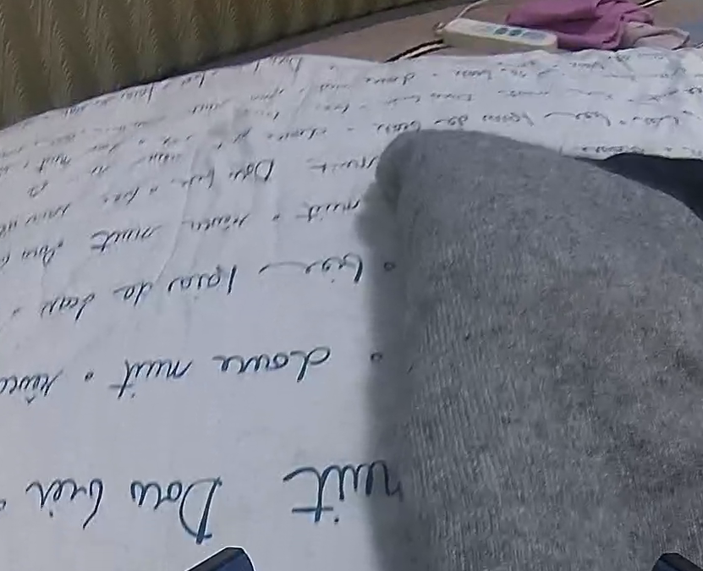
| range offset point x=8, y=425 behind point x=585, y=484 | 10 centimetres |
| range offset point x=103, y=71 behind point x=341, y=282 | 60 centimetres |
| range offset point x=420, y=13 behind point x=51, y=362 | 103 centimetres |
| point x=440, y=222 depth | 22 centimetres |
